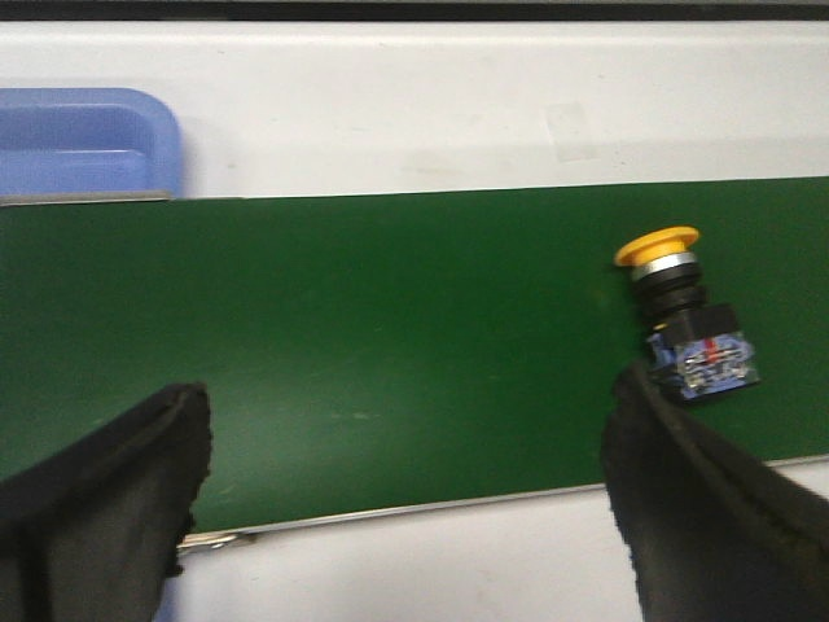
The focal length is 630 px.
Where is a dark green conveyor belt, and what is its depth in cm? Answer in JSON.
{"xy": [407, 349], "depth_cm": 29.1}
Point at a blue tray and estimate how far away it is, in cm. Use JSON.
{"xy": [68, 139], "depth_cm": 37.2}
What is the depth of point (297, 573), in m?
0.31
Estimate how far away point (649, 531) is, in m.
0.10
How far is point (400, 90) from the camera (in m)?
0.43
